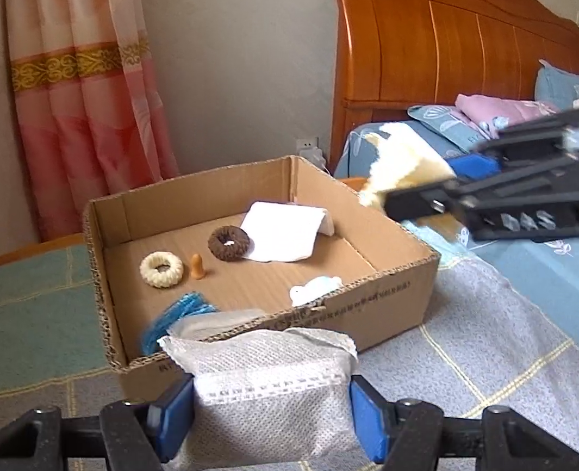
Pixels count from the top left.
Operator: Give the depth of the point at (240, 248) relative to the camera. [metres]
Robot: 0.401 metres
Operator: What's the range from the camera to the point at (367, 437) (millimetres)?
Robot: 112 millimetres
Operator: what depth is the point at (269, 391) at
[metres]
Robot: 0.133 metres
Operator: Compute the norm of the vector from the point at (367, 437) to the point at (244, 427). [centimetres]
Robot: 4.4 centimetres
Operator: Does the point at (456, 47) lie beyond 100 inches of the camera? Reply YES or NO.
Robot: NO
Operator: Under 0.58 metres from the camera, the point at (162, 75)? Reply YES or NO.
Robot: NO
